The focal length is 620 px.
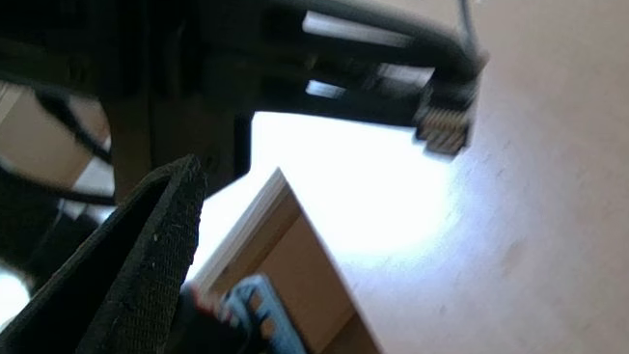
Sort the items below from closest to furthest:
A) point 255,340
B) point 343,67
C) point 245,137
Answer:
point 343,67 → point 245,137 → point 255,340

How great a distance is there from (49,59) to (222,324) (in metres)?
0.506

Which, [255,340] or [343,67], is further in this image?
[255,340]

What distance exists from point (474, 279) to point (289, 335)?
251mm

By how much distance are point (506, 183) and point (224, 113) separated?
1.058 feet

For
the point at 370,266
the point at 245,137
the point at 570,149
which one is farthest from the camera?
the point at 370,266

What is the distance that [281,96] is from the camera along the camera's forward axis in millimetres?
174

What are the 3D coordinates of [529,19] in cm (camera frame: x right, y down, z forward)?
(19.2, -14.0, 53.8)

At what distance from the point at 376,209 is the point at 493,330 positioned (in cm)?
20.2

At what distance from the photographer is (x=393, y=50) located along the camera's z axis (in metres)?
0.156

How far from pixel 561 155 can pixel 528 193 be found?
3.7 cm

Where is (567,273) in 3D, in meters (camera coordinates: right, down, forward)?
(0.165, 0.063, 0.385)

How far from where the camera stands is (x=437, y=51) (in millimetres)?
151

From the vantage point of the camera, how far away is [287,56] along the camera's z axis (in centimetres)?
16.8

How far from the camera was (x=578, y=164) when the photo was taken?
1.374 feet

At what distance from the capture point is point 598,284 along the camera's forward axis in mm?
363

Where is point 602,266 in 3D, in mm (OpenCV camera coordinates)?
(180, 56, 366)

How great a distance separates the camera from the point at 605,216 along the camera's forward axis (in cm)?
38.1

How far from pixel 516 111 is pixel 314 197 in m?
0.263

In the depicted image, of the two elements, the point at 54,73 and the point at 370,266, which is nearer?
the point at 54,73

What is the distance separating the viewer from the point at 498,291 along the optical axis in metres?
0.426

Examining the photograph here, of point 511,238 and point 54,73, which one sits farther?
point 511,238

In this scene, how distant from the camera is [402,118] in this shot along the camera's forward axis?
0.159 metres
